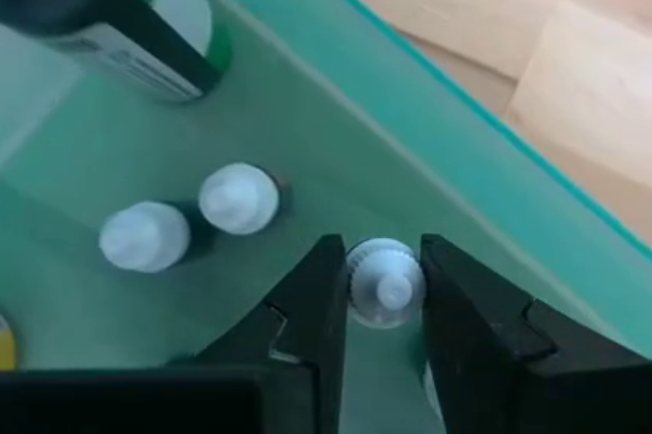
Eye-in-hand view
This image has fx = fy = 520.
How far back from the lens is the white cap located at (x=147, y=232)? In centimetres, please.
Around 12.0 cm.
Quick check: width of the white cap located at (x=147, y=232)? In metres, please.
Best guess: 0.021 m.
